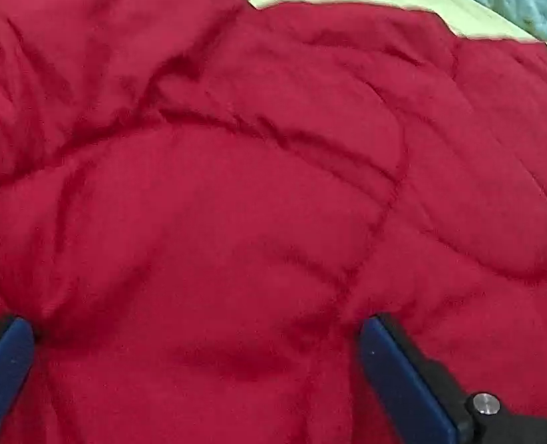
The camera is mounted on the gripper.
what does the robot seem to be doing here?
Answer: probably handling or folding fabric
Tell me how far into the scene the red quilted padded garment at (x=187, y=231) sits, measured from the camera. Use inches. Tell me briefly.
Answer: That's 4.5 in.
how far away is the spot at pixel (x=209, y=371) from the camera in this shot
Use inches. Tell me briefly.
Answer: I'd say 4.0 in.
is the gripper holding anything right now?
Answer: no, its fingers are apart with nothing gripped between them, though they may be touching the fabric.
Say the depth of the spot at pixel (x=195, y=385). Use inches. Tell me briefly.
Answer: Depth: 4.0 in.
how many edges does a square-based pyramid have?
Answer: eight
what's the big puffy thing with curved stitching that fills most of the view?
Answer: red quilted fabric, maybe a blanket or jacket
